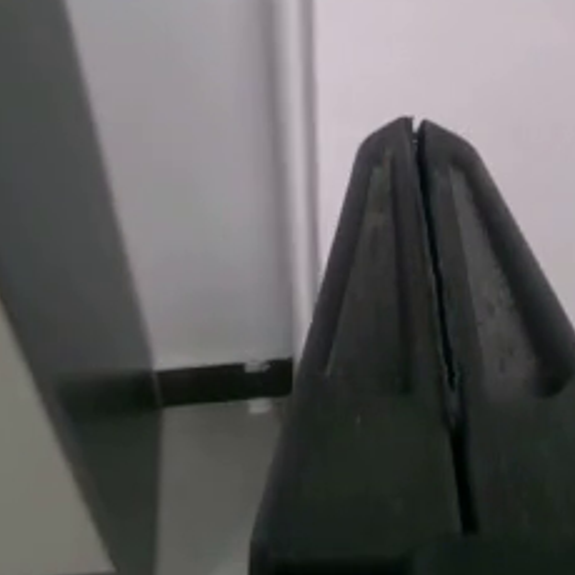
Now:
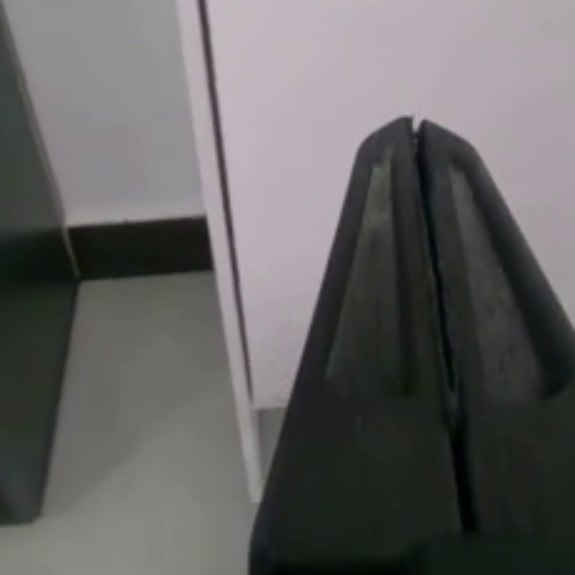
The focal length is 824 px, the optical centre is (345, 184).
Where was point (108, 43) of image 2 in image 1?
[200, 247]
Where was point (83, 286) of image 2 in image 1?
[166, 411]
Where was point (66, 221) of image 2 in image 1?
[155, 365]
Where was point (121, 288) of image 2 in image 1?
[197, 415]
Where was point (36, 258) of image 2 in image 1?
[142, 412]
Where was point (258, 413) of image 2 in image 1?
hidden
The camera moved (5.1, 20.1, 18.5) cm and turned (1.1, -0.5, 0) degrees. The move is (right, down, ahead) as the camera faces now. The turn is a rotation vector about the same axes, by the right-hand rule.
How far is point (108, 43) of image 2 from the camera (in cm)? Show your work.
In image 1: (200, 247)
Lens distortion: small
Without the rotation = (200, 247) rotated by (-1.1, 0.5, 0) degrees = (207, 263)
Parallax in y = 263 - 43 = 220 px
Pixels from centre = 263 - 184 = 79 px
Depth = (focal length * move down - pixels from centre * move ahead) / parallax = (824 * 20.1 - 79 * 18.5) / 220 = (16562.4 - 1461.5) / 220 = 15100.9 / 220 = 68.6 cm
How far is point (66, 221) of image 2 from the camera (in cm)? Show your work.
In image 1: (155, 365)
Lens distortion: small
Without the rotation = (155, 365) rotated by (-1.1, 0.5, 0) degrees = (162, 381)
Parallax in y = 381 - 221 = 160 px
Pixels from centre = 381 - 184 = 197 px
Depth = (focal length * move down - pixels from centre * move ahead) / parallax = (824 * 20.1 - 197 * 18.5) / 160 = (16562.4 - 3644.5) / 160 = 12917.9 / 160 = 80.7 cm
